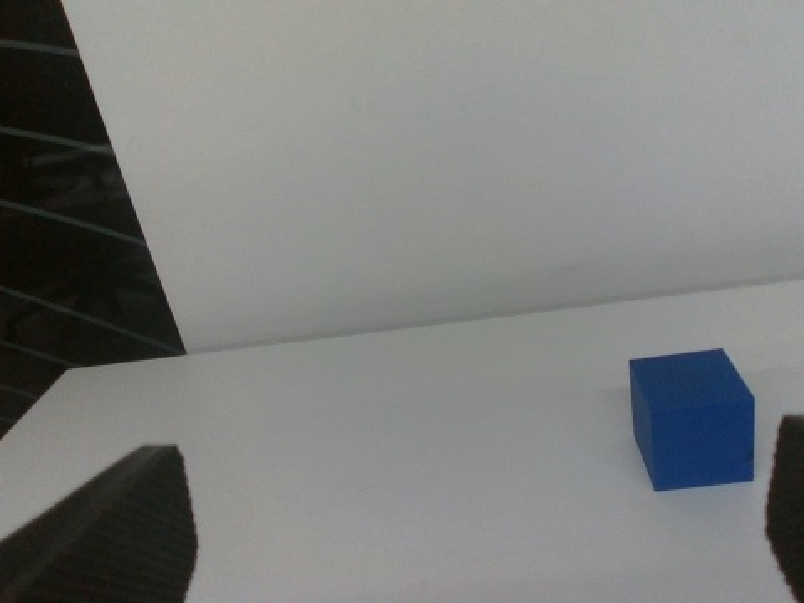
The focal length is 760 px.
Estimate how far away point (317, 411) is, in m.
0.509
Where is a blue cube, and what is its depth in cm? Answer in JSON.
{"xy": [692, 401], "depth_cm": 37.1}
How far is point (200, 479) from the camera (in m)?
0.459
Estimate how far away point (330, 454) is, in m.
0.461
